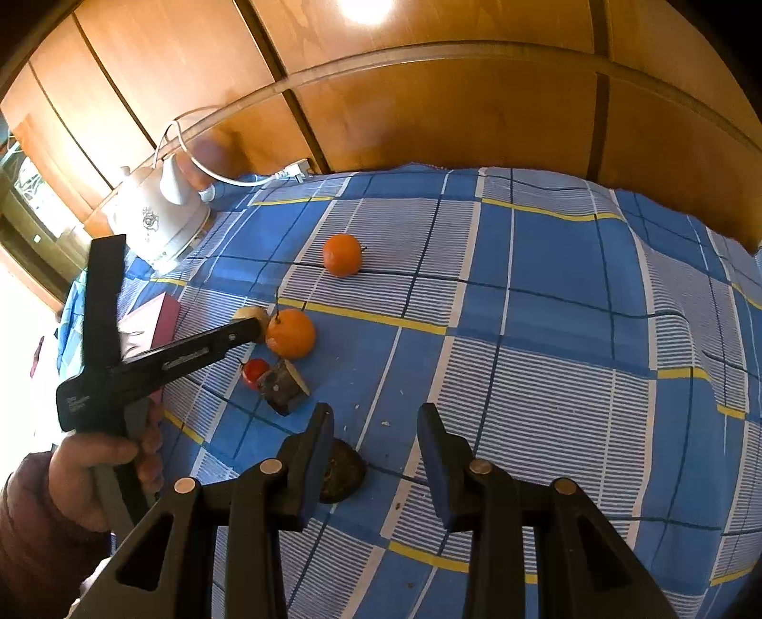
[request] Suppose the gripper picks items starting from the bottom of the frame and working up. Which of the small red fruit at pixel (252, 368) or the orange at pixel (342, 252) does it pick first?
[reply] the small red fruit
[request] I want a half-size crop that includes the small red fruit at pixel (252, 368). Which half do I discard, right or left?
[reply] right
